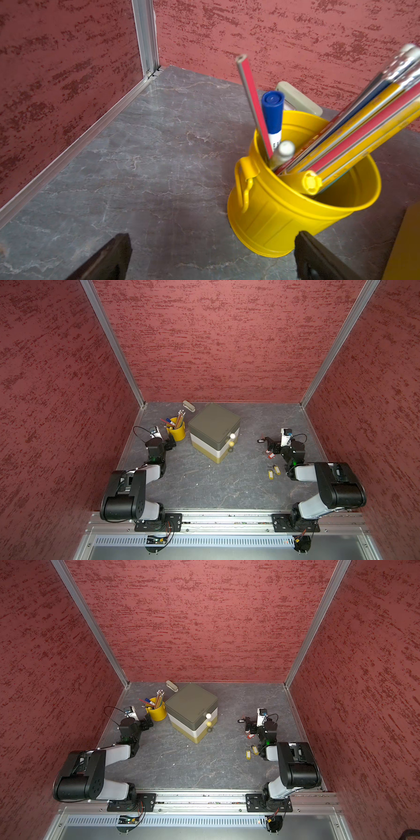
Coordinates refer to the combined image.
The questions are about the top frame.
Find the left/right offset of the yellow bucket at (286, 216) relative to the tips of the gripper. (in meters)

0.054 m right

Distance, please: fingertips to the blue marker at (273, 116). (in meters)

0.090 m

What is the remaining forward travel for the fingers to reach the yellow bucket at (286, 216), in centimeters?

2.6 cm

